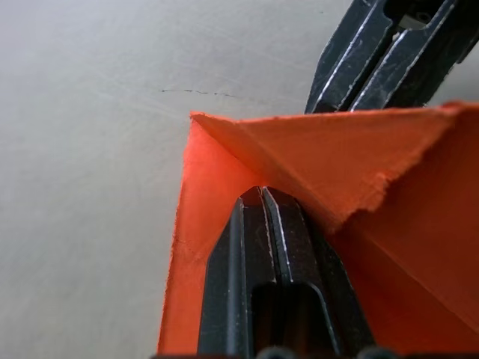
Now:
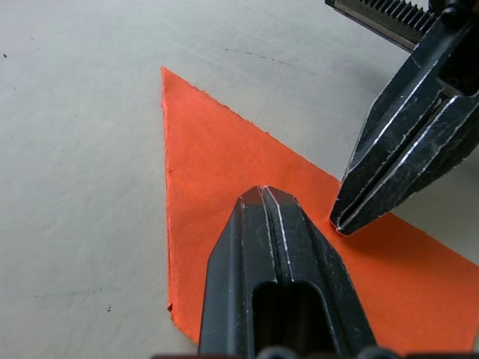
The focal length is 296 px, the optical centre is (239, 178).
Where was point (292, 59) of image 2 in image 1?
[236, 88]
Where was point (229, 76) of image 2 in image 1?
[169, 124]
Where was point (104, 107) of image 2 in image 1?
[32, 190]
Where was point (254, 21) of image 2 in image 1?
[189, 49]
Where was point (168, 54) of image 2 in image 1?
[98, 110]
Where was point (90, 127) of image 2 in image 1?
[18, 219]
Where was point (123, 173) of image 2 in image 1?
[63, 270]
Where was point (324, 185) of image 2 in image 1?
hidden
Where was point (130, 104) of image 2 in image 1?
[62, 181]
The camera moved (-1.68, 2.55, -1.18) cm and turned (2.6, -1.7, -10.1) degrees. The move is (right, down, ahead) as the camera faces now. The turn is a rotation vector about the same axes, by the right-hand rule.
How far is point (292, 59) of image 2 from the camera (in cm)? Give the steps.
Same point in image 1: (236, 88)
Lens distortion: small
Corrected for the turn = (236, 88) rotated by (-2.6, 1.7, 10.1) degrees = (259, 104)
Parallax in y = 104 − 59 = 45 px
Pixels from centre = 104 − 178 = -74 px
Depth = (focal length × move down − pixels from centre × move ahead) ÷ parallax = (296 × 2.55 − (-74) × (-1.18)) ÷ 45 = (754.8 − 87.32) ÷ 45 = 667.48 ÷ 45 = 14.8 cm
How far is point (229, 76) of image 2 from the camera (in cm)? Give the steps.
Same point in image 1: (169, 124)
Lens distortion: small
Corrected for the turn = (169, 124) rotated by (-2.6, 1.7, 10.1) degrees = (188, 128)
Parallax in y = 128 − 76 = 52 px
Pixels from centre = 128 − 178 = -50 px
Depth = (focal length × move down − pixels from centre × move ahead) ÷ parallax = (296 × 2.55 − (-50) × (-1.18)) ÷ 52 = (754.8 − 59) ÷ 52 = 695.8 ÷ 52 = 13.4 cm
